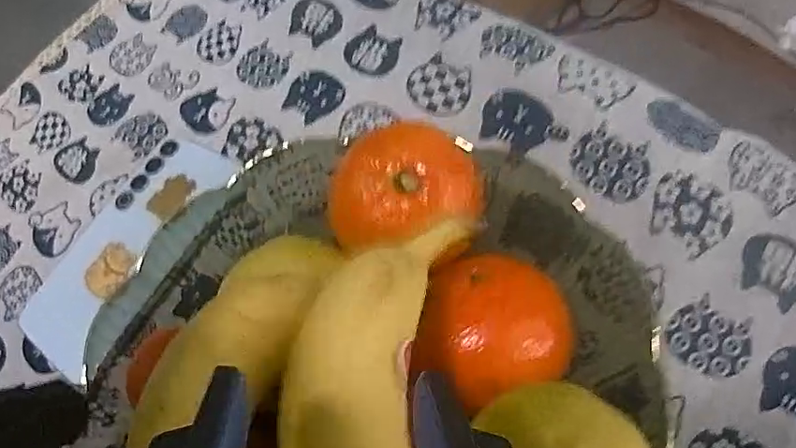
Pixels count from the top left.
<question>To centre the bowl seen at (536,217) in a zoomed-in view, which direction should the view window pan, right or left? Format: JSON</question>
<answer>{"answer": "right"}</answer>
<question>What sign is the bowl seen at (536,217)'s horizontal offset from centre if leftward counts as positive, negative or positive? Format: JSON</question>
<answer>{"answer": "negative"}</answer>
